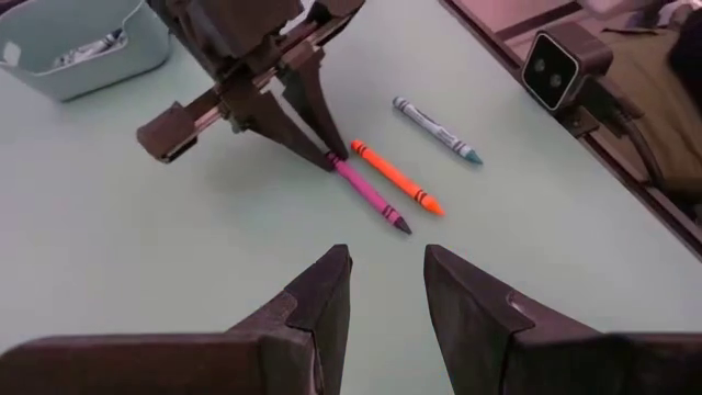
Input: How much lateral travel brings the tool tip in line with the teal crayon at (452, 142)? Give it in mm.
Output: right 62
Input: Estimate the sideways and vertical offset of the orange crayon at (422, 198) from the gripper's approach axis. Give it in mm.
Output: right 36, then down 26
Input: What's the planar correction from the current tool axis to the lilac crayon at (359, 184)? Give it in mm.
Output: left 7, then down 21
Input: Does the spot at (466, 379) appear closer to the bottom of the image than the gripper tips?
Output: yes
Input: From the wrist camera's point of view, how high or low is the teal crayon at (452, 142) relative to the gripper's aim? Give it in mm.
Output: up 6
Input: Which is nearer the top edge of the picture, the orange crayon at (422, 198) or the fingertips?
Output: the orange crayon at (422, 198)
